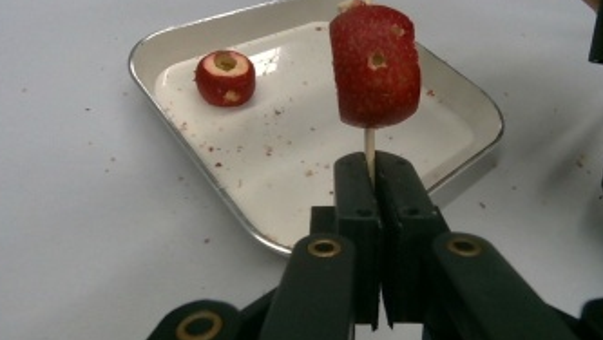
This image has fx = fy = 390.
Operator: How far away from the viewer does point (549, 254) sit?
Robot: 0.170 m.
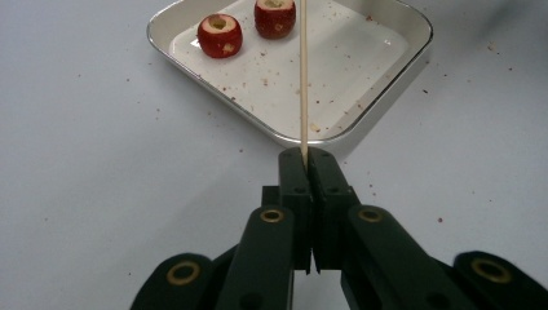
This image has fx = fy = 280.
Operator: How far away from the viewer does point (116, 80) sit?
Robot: 0.179 m.
